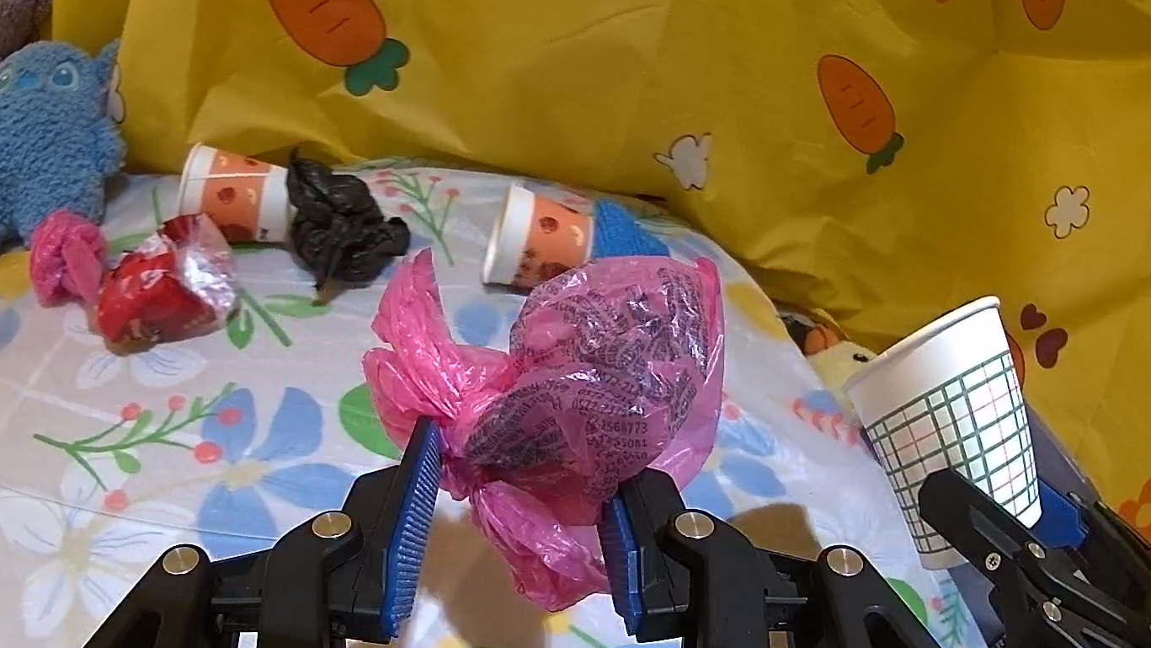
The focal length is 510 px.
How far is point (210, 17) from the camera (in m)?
0.29
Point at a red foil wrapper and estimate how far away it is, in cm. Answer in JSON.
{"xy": [171, 290], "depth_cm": 23.9}
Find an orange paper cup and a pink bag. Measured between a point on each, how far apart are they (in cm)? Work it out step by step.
Orange paper cup: pixel (540, 237), depth: about 33.2 cm
Pink bag: pixel (605, 385), depth: about 8.5 cm
Offset in the image plane: about 5.7 cm
Depth offset = 33.2 - 8.5 = 24.7 cm
Distance = sqrt(offset in the image plane^2 + depth offset^2) = sqrt(5.7^2 + 24.7^2) = 25.3 cm
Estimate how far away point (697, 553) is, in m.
0.07
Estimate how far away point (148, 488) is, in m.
0.18
